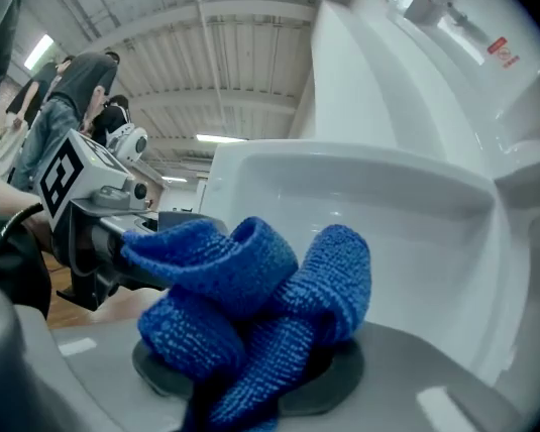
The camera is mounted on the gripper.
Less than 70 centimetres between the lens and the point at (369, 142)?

Yes.

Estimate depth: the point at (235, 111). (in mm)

I'd estimate 2850 millimetres.

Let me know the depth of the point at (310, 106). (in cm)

The camera is 199.6 centimetres from the point at (310, 106).

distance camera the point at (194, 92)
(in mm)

The camera is 2311 millimetres from the point at (194, 92).

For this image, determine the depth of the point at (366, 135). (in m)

That's 0.380 metres.

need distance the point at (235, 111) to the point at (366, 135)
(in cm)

They're about 330.5 centimetres apart.

